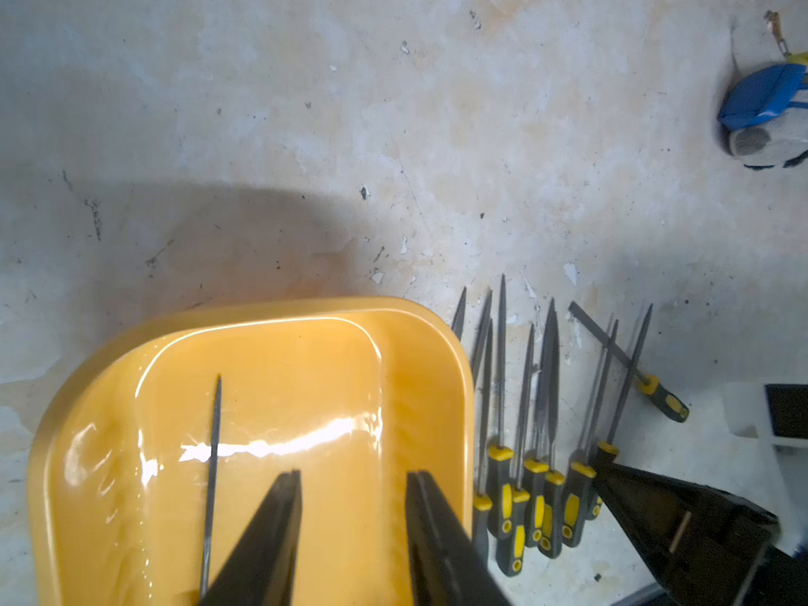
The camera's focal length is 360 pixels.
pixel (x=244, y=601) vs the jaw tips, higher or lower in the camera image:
lower
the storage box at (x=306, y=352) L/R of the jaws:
left
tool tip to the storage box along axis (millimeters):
103
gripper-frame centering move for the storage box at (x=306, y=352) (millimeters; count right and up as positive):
-32, -35
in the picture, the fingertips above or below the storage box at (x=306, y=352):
below
